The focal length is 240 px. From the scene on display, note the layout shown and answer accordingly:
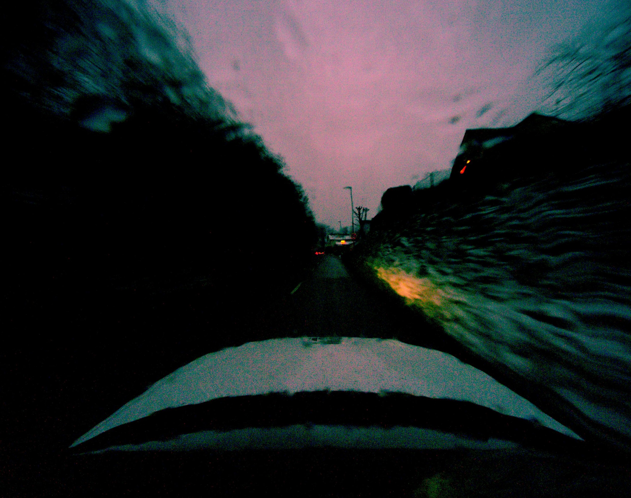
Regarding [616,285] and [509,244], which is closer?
[616,285]

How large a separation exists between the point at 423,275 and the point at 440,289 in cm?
94

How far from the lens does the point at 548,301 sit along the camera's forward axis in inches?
115

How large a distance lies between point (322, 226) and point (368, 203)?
678 inches

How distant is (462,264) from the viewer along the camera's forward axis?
4899mm

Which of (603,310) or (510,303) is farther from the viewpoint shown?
(510,303)

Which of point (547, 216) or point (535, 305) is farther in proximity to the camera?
point (547, 216)

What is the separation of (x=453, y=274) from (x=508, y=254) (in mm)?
1100

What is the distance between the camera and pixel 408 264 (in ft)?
22.7

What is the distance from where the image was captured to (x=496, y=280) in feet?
12.6

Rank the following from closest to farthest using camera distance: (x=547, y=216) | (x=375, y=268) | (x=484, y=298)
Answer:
(x=484, y=298)
(x=547, y=216)
(x=375, y=268)

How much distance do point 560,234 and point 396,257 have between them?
4.90 m

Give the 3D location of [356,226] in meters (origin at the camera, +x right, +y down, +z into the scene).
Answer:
(3.65, -2.13, 23.59)

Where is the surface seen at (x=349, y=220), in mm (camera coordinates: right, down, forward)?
(2981, -2710, 23580)

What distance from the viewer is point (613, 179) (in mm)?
3454

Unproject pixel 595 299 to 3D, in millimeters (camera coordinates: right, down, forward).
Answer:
(2964, 548, 2542)

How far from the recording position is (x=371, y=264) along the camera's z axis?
33.2 ft

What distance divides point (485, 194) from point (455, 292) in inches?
130

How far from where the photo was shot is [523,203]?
471cm

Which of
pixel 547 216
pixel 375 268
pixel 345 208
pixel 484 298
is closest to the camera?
pixel 484 298

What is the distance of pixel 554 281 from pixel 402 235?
21.8ft

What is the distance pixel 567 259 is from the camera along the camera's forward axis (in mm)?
3161

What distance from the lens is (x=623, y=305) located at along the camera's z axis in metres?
2.31
